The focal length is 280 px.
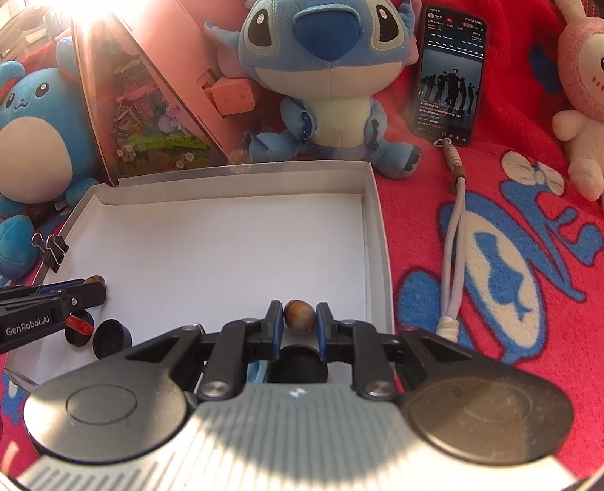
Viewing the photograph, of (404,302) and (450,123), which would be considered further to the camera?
(450,123)

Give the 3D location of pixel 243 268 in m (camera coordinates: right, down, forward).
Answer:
(-0.040, 0.021, 0.205)

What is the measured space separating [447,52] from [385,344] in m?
0.312

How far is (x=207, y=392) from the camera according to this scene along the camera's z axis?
0.055 meters

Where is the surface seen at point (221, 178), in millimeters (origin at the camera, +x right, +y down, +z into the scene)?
(-68, -55, 239)

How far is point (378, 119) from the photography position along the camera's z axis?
0.229 metres

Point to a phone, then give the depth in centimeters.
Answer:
(449, 76), 24.3 centimeters

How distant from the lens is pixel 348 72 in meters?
0.186

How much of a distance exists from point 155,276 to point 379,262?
173mm

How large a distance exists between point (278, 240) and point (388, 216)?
0.299 ft

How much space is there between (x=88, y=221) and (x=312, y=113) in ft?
0.877

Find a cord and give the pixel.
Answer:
(453, 242)

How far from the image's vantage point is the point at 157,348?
74 millimetres

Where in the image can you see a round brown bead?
(298, 316)

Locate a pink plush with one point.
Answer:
[581,94]

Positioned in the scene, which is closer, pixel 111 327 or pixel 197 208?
pixel 111 327

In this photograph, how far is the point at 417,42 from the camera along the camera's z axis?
0.232 m

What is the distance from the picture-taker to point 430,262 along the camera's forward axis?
190mm

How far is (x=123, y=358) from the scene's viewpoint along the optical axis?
0.061m

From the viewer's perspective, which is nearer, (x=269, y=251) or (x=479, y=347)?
(x=479, y=347)

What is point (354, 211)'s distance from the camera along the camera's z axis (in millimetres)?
224

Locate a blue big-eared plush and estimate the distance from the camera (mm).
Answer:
(325,76), 189 mm
